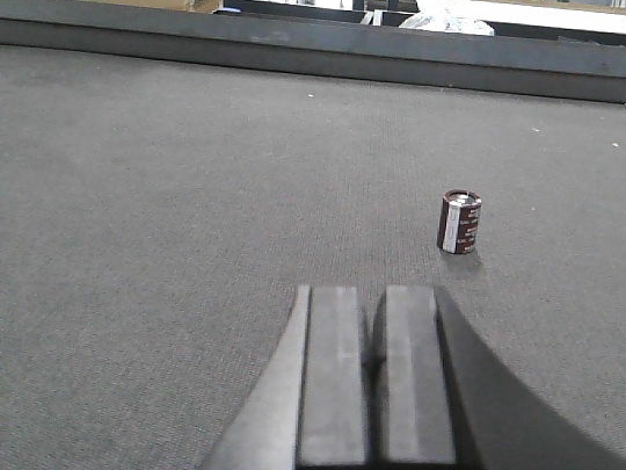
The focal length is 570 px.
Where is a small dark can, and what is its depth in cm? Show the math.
Location: (460, 223)
Edge pixels: (454, 253), (463, 191)
Span in pixels = √((463 - 454)² + (253 - 191)²) = 63 px
Physical span ≈ 4.8 cm
Distance from the camera = focal length · physical span / span in pixels = 570 · 4.8 / 63 = 43.4 cm
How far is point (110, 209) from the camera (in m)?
0.473
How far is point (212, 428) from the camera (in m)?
0.281
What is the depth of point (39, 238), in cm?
42.6
